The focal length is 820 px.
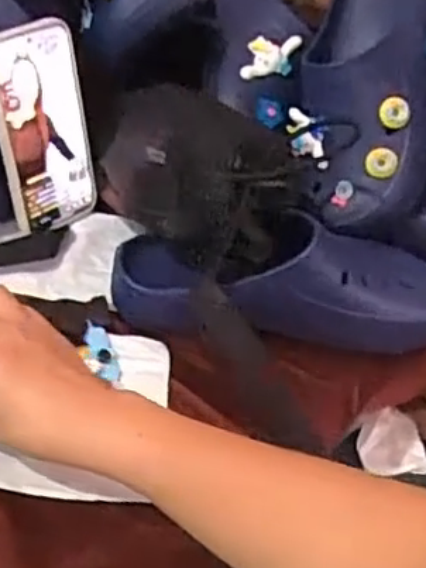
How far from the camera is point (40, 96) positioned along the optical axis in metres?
0.650

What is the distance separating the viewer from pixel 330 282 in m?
0.613

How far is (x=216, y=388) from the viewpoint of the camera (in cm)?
63.5

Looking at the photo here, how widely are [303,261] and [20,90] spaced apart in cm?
25.5

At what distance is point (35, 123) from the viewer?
0.652 metres

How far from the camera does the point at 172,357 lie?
630 millimetres

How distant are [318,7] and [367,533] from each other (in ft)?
2.729

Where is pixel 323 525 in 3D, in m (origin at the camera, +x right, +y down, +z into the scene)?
(0.057, 0.127, 0.435)

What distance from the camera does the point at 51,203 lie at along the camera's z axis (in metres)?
0.682

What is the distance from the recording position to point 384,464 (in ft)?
2.555

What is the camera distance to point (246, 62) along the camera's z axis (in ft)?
2.407

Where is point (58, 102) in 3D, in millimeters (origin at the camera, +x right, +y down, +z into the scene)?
(-128, -149, 666)

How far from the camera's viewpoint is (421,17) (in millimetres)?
738

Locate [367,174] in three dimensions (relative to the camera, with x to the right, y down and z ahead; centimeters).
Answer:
(12.6, -9.1, 70.2)

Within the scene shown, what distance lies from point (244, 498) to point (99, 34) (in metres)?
0.436

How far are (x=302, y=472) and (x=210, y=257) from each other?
208 millimetres
